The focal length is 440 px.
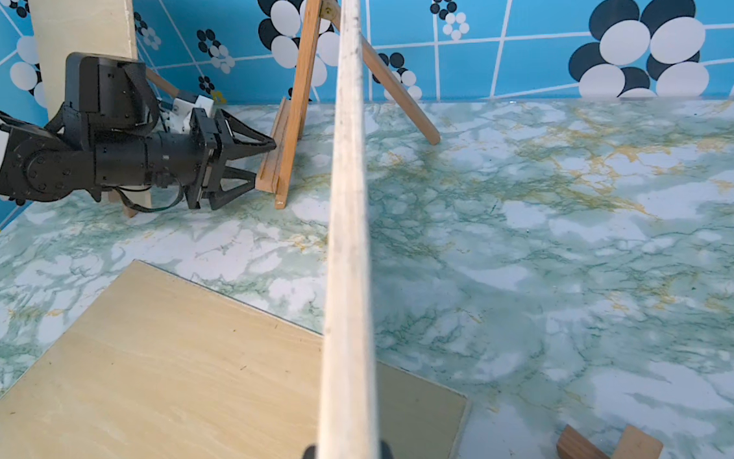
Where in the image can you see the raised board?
(345, 246)

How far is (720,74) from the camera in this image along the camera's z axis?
1.955 ft

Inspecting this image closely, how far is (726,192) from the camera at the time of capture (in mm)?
479

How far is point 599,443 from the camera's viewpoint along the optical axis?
0.335 meters

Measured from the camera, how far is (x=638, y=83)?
62.9cm

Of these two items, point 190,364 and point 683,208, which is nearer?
point 190,364

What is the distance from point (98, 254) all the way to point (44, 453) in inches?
10.06

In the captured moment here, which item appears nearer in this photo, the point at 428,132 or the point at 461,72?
the point at 428,132

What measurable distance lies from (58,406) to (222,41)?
1.982 ft

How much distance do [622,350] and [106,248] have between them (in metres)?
0.596

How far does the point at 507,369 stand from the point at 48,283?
0.557m

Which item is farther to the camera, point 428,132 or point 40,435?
point 428,132

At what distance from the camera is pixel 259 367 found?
1.322 feet

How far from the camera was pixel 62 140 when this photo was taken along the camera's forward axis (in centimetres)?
39.1

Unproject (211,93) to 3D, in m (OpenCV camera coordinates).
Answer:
(-0.317, -0.259, 0.852)

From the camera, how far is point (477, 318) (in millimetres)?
418

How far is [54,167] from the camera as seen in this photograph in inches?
14.73

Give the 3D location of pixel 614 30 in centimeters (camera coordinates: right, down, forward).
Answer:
(31.6, -24.1, 59.5)
